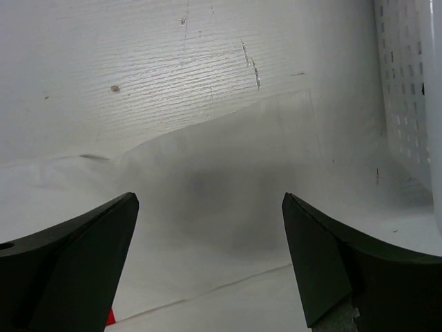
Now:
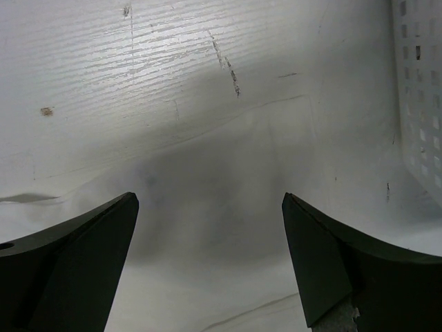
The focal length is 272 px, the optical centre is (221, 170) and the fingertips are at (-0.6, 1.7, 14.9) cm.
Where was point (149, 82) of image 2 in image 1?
[193, 72]
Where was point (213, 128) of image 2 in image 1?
[238, 111]
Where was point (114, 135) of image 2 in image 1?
[162, 110]
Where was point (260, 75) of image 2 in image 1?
[277, 72]
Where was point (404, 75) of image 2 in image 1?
[386, 77]
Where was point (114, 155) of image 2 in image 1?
[160, 127]
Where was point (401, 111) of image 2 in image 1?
[385, 108]
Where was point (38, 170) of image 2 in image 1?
[101, 133]
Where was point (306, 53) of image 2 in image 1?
[312, 58]
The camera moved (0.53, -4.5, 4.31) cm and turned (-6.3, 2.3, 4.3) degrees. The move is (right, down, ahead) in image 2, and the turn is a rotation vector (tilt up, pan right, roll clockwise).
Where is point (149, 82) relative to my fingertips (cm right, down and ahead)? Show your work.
In image 1: (193, 72)
Lens distortion: small
With the camera's turn undone = (193, 72) rotated by (6.3, -2.3, -4.3) degrees = (171, 39)
Shift in y = 39 - 82 = -43 px
Pixels from centre = 39 - 170 = -131 px
Depth = (focal length * move down - pixels from centre * move ahead) / shift = (272 * (-4.5) - (-131) * 4.31) / (-43) = (-1224 - (-564.61)) / (-43) = -659.39 / (-43) = 15.3 cm
Right of the camera = (x - centre x) * depth / focal length = (149 - 221) * 15.3 / 272 = -4.1 cm
Down from the camera = (y - centre y) * depth / focal length = (82 - 170) * 15.3 / 272 = -5.0 cm
Offset = (right, down, depth) - fingertips = (-4.1, -5.0, 15.3) - (-0.6, 1.7, 14.9) = (-3.5, -6.7, 0.4) cm
Between the fingers? no
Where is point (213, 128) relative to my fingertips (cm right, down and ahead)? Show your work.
In image 1: (238, 111)
Lens distortion: small
With the camera's turn undone = (238, 111) rotated by (6.3, -2.3, -4.3) degrees = (222, 78)
Shift in y = 78 - 128 = -50 px
Pixels from centre = 78 - 170 = -92 px
Depth = (focal length * move down - pixels from centre * move ahead) / shift = (272 * (-4.5) - (-92) * 4.31) / (-50) = (-1224 - (-396.52)) / (-50) = -827.48 / (-50) = 16.5 cm
Right of the camera = (x - centre x) * depth / focal length = (213 - 221) * 16.5 / 272 = -0.5 cm
Down from the camera = (y - centre y) * depth / focal length = (128 - 170) * 16.5 / 272 = -2.5 cm
Offset = (right, down, depth) - fingertips = (-0.5, -2.5, 16.5) - (-0.6, 1.7, 14.9) = (0.1, -4.2, 1.6) cm
Between the fingers? no
